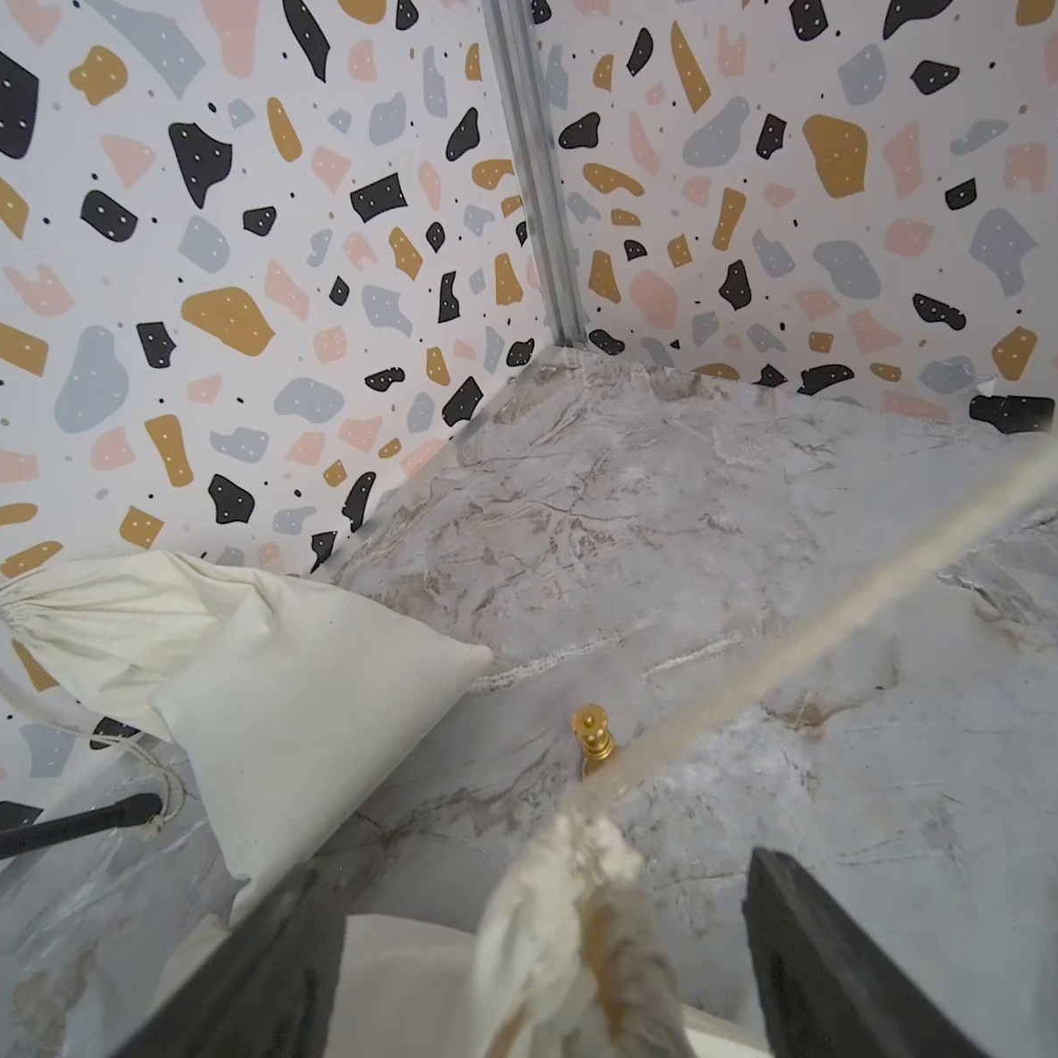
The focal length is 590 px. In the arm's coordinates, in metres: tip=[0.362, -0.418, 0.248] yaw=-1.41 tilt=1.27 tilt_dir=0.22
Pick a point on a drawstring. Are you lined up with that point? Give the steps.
Drawstring: at (900, 567)
Going straight down, the gripper lands: below the picture
Gap right in the picture ~ 0.191 m
Gap up in the picture ~ 0.234 m
Picture right, in the arm's axes = (cos(yaw), sin(yaw)) = (cos(-1.41), sin(-1.41)) = (0.160, -0.987)
Picture up, in the arm's axes = (-sin(yaw), cos(yaw)) = (0.987, 0.160)
Move = gap right * picture right + gap up * picture up = 0.191 * (0.160, -0.987) + 0.234 * (0.987, 0.160) = (0.262, -0.151) m
Goal = tip + move = (0.362, -0.418) + (0.262, -0.151) = (0.624, -0.569) m
Distance to move = sqrt(0.262**2 + (-0.151)**2) = 0.302 m
Lined up (within 0.02 m)? 0.302 >= 0.02, so no
